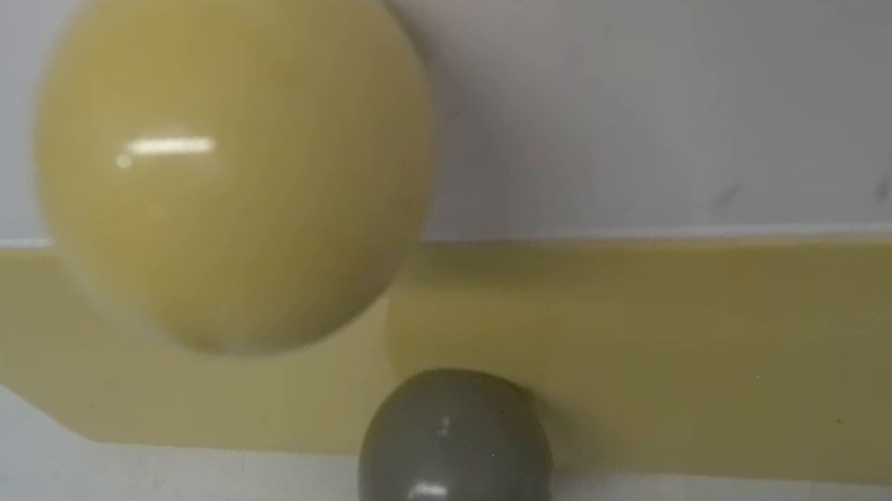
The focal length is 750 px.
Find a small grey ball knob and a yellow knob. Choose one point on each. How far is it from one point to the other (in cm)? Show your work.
Small grey ball knob: pixel (451, 458), depth ≈ 10.2 cm
Yellow knob: pixel (233, 109), depth ≈ 5.1 cm
Gap across the image ≈ 4.3 cm
Depth gap = 10.2 − 5.1 = 5.1 cm
Distance = √(gap across the image² + depth gap²) = √(4.3² + 5.1²) = 6.7 cm
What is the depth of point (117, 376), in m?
0.133
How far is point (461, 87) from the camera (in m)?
0.069
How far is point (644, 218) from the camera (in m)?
0.080
